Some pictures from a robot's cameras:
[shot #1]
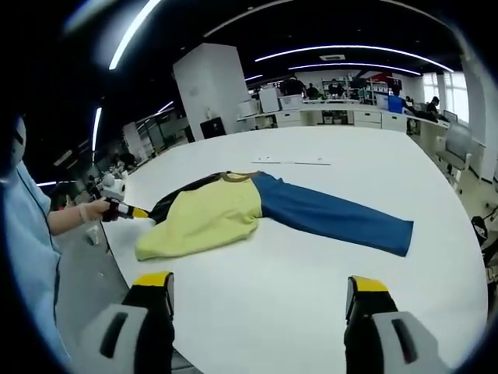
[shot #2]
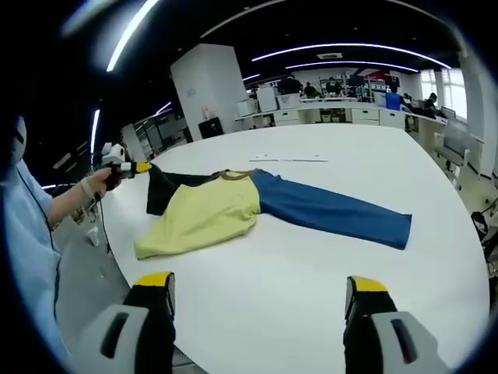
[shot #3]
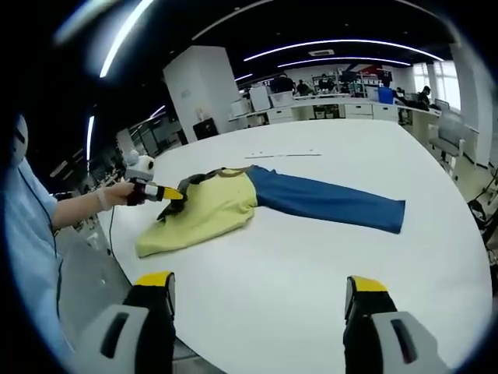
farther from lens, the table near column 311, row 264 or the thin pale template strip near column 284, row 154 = thin pale template strip
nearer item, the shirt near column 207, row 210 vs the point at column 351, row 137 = shirt near column 207, row 210
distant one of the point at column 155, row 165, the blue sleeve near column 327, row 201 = point at column 155, row 165
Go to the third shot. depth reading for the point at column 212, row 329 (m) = 0.161
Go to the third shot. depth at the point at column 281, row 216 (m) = 0.289
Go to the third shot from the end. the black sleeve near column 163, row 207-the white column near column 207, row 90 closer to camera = black sleeve
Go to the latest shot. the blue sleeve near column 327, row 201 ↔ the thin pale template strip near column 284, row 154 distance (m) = 0.302
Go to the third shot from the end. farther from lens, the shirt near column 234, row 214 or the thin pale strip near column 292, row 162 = thin pale strip
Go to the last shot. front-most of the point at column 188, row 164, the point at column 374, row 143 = point at column 374, row 143
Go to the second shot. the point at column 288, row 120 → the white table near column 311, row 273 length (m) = 2.303
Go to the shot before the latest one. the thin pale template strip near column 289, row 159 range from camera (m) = 0.537
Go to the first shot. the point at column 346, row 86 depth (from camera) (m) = 3.988
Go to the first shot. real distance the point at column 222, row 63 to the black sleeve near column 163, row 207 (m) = 3.367
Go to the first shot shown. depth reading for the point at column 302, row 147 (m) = 0.632
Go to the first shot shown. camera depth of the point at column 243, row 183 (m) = 0.430
